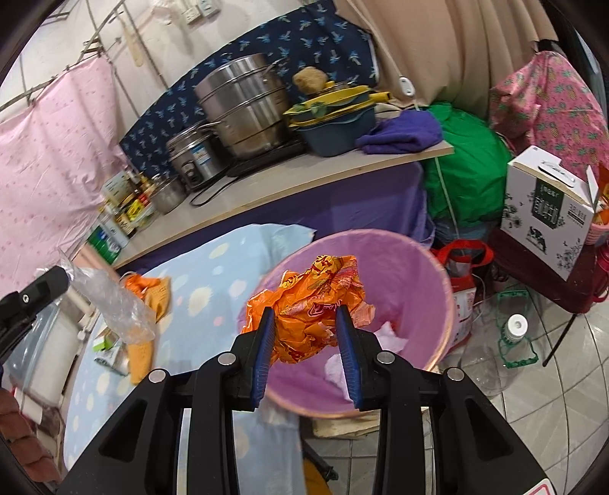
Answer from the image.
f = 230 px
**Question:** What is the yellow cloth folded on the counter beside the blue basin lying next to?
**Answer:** The folded cloth there is purple, not yellow.

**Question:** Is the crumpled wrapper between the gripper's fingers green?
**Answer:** No, the wrapper is orange.

**Question:** How much farther from the camera is the pink bin at (419, 274) than the crumpled orange wrapper at (312, 301) (mm)? No need to be exact. Number only.
**Answer:** 153

**Question:** Compare the point at (400, 340) with the point at (157, 102): which one is closer to the camera?
**Answer:** point at (400, 340)

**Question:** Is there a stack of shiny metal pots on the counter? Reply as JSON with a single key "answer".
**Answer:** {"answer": "yes"}

**Question:** Give me the direct distance from the crumpled orange wrapper at (312, 301) to the pink bin at (419, 274). (Unit: mm) No need to be exact. Number only.
**Answer:** 207

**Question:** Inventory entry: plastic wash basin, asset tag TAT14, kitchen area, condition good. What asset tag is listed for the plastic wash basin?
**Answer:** TAT14

